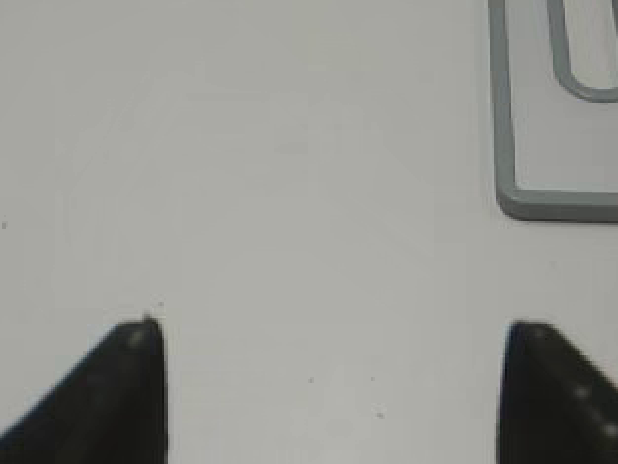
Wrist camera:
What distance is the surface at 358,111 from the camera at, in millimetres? 439
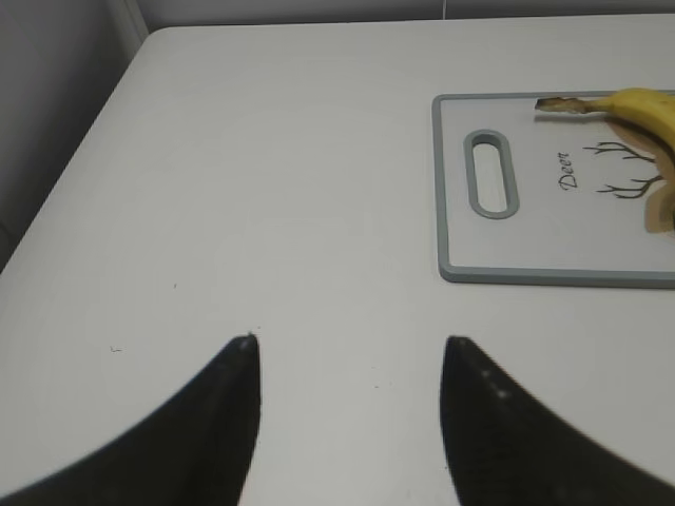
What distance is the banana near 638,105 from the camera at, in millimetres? 462
